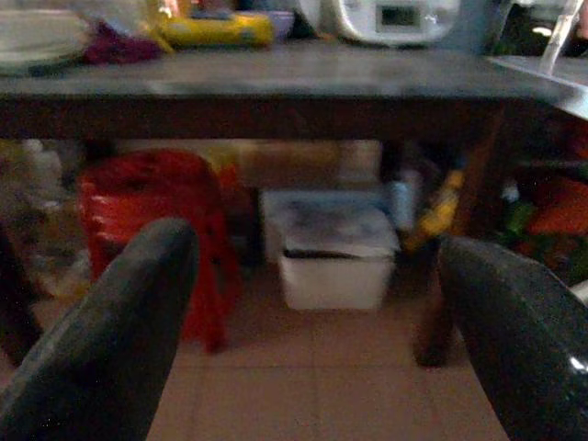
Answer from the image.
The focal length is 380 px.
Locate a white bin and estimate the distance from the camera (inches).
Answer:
(x=334, y=257), 39.0 in
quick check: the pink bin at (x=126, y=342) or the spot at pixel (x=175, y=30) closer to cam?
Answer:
no pink bin visible
